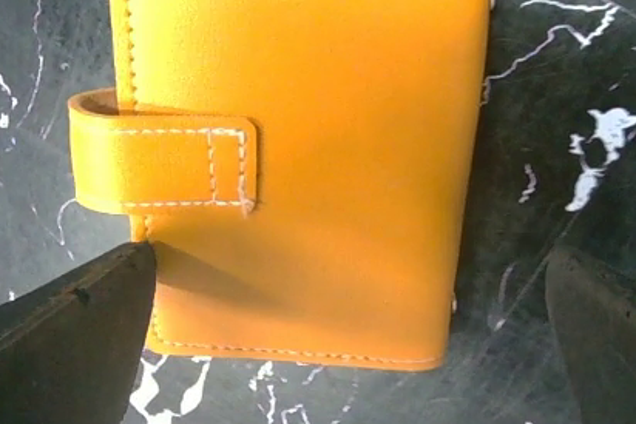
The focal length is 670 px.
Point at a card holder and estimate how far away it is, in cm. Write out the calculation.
Pixel: (272, 144)
Edges: (72, 111), (472, 146)
Size in pixels = sqrt((472 - 72)^2 + (146 - 111)^2) = 402 px
Real size: about 8.2 cm
Distance from the camera = focal length * real size / size in pixels = 670 * 8.2 / 402 = 13.7 cm
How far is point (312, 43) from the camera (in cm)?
13.1
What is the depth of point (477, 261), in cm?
16.8
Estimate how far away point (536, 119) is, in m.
0.15
